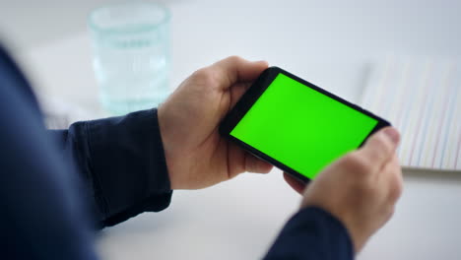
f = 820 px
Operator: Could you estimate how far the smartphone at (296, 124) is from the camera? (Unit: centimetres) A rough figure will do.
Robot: ~67 centimetres
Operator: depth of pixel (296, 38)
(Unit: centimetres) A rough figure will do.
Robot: ~88 centimetres
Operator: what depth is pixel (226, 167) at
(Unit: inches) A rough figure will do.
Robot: ~28 inches
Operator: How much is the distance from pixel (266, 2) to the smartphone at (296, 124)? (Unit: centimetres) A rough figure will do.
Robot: ~30 centimetres
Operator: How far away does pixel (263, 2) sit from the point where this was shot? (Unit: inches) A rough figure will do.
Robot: ~37 inches
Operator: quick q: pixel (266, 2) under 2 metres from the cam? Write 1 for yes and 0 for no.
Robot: 1
